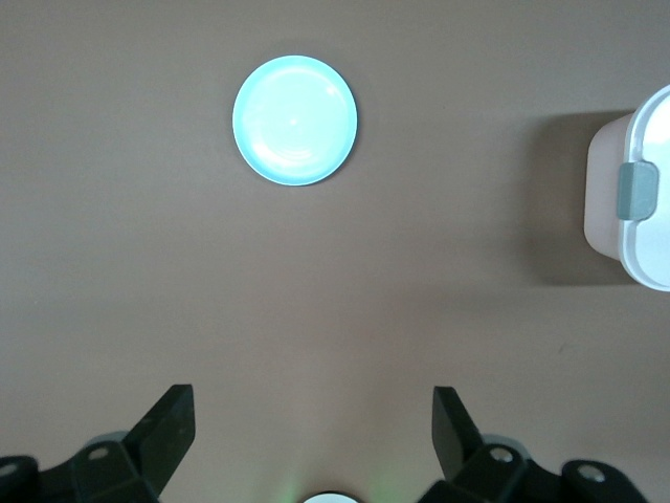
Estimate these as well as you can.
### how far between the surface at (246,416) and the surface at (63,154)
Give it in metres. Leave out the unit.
0.525

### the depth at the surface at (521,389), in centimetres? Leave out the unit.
66.4

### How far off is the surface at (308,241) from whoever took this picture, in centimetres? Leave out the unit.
64.4

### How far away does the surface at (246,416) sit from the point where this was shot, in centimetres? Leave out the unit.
70.1

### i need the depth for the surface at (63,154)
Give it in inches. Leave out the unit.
25.3

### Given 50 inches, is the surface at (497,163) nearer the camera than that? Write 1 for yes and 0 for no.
1

